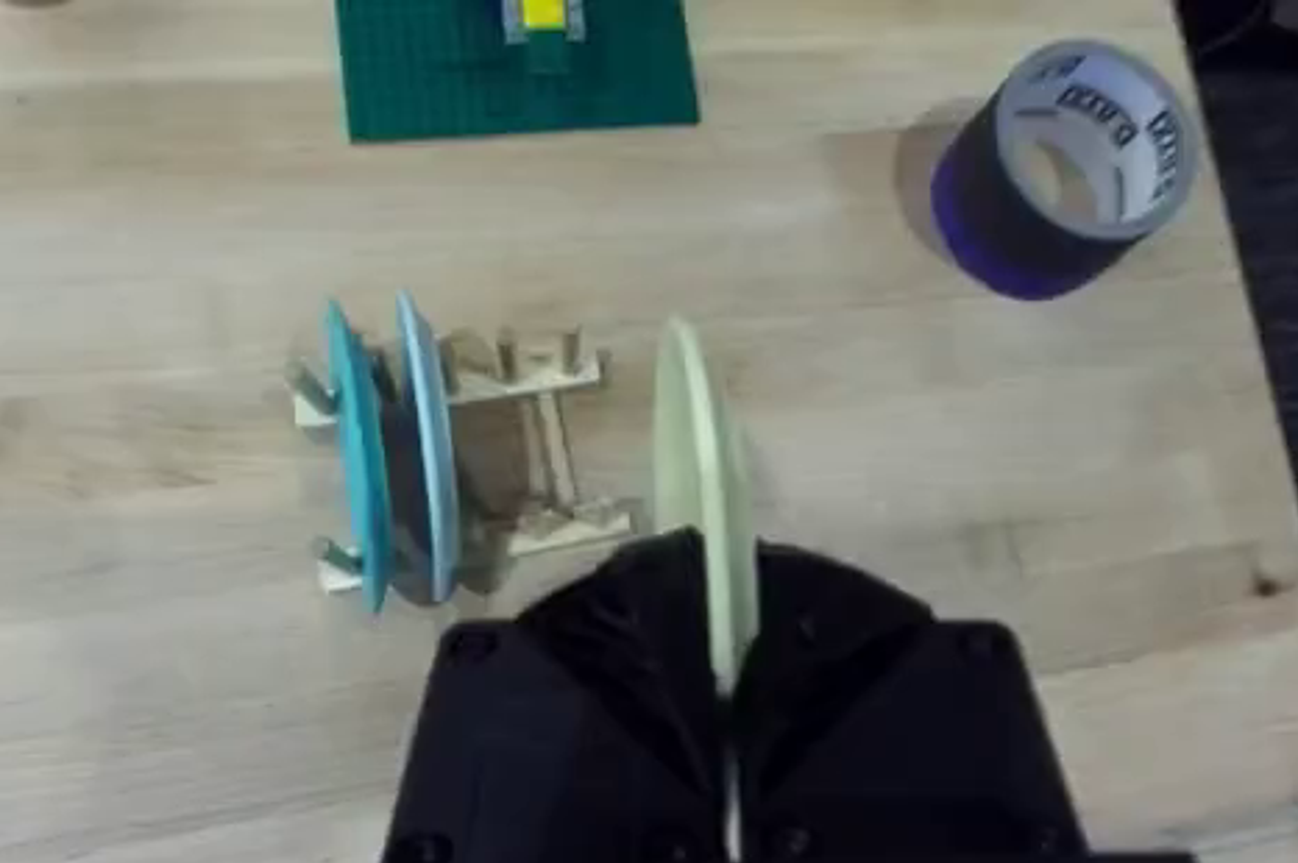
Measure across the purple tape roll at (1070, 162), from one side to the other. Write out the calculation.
True span ~ 8.8 cm
Edge pixels: (985, 103), (1137, 243)
Span in pixels = sqrt((1137 - 985)**2 + (243 - 103)**2) = 207 px
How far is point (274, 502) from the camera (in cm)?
42.6
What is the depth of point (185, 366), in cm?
42.9
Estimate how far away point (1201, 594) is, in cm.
49.0
